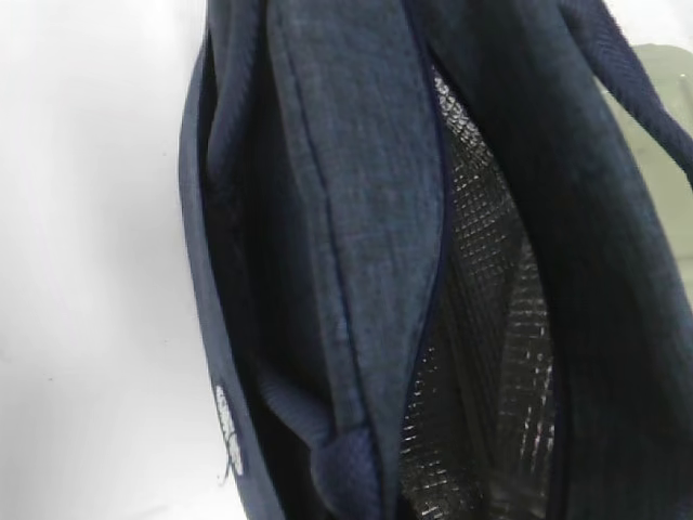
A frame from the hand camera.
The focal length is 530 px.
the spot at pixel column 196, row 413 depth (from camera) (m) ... 0.314
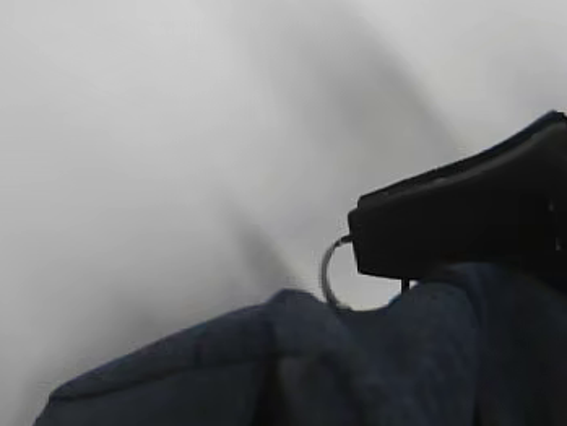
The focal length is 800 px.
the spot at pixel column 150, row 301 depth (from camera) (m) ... 0.398
